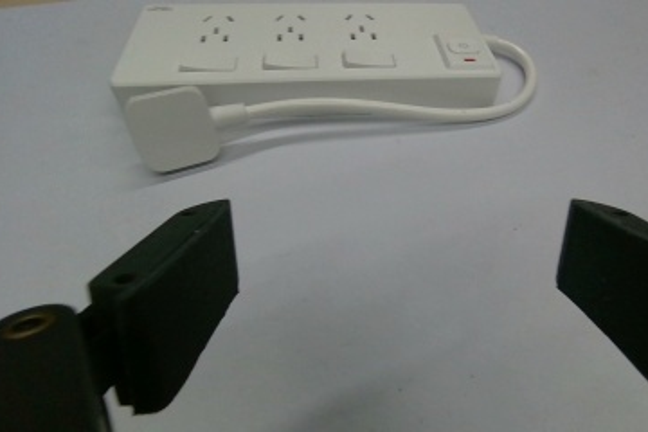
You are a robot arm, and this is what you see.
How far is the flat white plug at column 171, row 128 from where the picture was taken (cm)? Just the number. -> 18.2
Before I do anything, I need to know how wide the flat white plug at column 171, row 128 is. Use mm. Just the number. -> 35
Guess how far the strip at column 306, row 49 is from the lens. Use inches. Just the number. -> 8.9
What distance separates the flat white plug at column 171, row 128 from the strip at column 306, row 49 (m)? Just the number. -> 0.090
